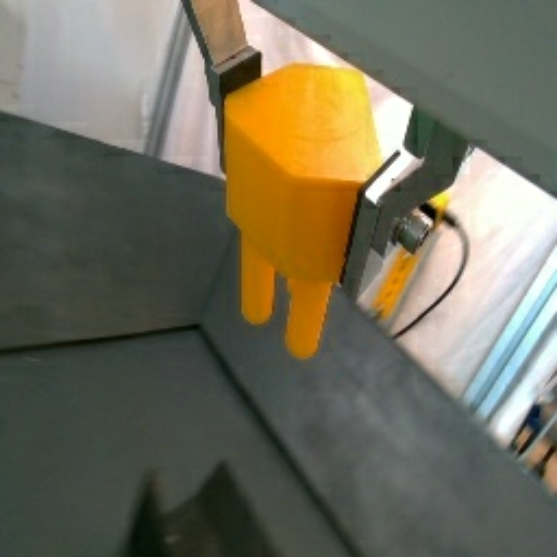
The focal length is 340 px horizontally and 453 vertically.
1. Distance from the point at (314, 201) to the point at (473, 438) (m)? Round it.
Approximately 0.44 m
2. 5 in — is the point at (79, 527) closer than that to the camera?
No
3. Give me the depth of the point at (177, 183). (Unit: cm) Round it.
Approximately 56 cm
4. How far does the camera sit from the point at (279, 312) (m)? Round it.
Approximately 0.56 m
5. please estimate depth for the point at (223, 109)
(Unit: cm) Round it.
Approximately 13 cm
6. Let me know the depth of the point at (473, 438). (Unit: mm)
Approximately 438 mm
